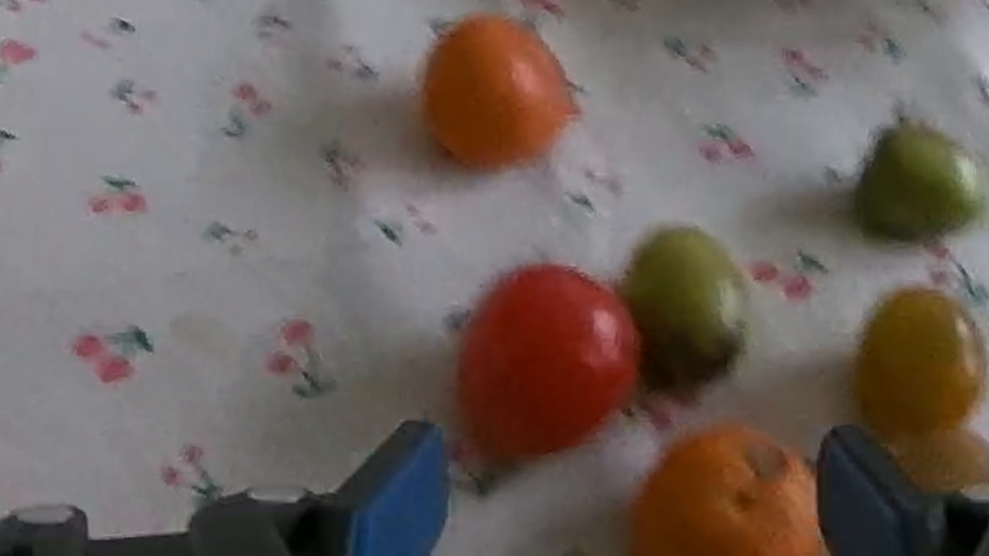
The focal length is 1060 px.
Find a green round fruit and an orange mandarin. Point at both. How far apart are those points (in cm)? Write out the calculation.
Green round fruit: at (688, 305), depth ~ 21.1 cm
Orange mandarin: at (495, 91), depth ~ 24.0 cm
Offset across the image ~ 6.2 cm
Depth offset = 24.0 - 21.1 = 2.9 cm
Total distance = sqrt(offset across the image**2 + depth offset**2) = sqrt(6.2**2 + 2.9**2) = 6.8 cm
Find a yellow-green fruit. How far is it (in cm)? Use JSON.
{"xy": [919, 359], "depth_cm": 21.0}
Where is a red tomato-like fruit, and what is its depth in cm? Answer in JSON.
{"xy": [545, 361], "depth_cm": 18.8}
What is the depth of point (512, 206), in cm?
24.8
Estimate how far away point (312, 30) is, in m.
0.279
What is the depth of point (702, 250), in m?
0.219
